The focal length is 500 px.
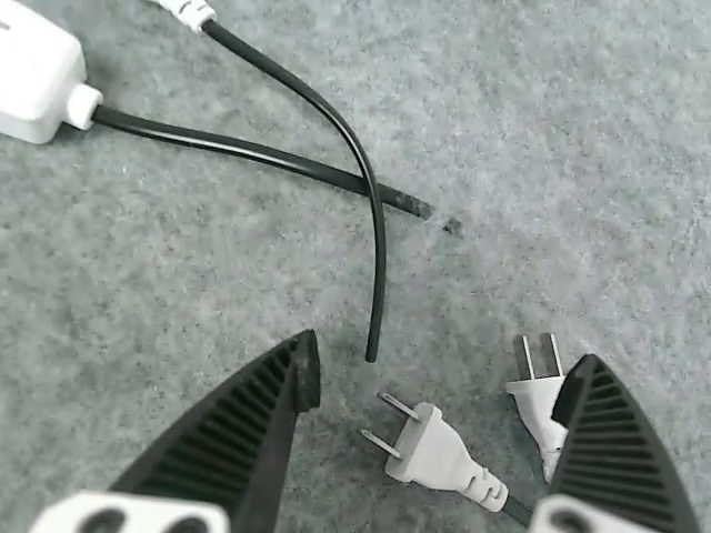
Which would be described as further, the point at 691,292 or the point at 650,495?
the point at 691,292

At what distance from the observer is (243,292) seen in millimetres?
152

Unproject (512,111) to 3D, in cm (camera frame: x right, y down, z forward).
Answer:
(6.5, -6.0, 20.3)

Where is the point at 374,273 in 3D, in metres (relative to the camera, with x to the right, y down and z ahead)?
(0.008, 0.004, 0.165)

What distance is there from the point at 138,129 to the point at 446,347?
0.118m

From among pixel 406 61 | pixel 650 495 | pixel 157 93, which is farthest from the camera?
pixel 406 61

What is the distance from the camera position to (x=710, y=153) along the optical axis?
23.8 cm

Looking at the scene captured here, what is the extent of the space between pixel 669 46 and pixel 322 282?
216 mm

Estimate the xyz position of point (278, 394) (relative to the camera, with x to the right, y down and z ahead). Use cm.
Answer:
(-1.6, 2.9, 11.0)

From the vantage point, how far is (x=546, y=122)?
0.207m

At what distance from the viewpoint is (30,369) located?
0.130m

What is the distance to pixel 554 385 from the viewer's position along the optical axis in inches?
6.81

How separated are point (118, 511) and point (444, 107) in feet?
0.551

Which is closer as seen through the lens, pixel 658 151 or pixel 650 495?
pixel 650 495

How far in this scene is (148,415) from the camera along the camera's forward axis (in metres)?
0.137

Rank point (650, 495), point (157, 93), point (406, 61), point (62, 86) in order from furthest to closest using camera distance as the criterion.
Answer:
point (406, 61) > point (157, 93) > point (62, 86) > point (650, 495)

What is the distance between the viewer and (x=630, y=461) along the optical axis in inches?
3.45

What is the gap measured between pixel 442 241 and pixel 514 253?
0.030m

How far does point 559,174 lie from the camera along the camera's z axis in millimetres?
204

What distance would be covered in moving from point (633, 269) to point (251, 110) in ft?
0.532

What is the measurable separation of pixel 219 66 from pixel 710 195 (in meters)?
0.221

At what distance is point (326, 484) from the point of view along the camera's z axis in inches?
5.83

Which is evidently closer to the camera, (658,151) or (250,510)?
(250,510)
